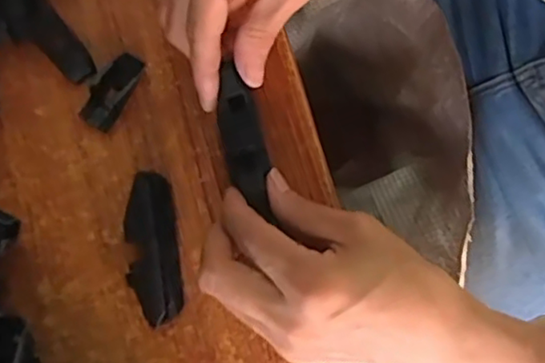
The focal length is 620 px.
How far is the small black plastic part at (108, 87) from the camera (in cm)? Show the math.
Edge pixels: (131, 53), (90, 126)
Actual size ≈ 4.4 cm
Size in the image = √((131 - 90)² + (126 - 53)²) = 84 px
Distance = focal length · actual size / size in the image = 620 · 4.4 / 84 = 32.5 cm
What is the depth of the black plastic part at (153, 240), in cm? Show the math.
Edge pixels: (144, 171), (158, 327)
Actual size ≈ 7.9 cm
Size in the image = √((158 - 144)² + (327 - 171)²) = 157 px
Distance = focal length · actual size / size in the image = 620 · 7.9 / 157 = 31.2 cm
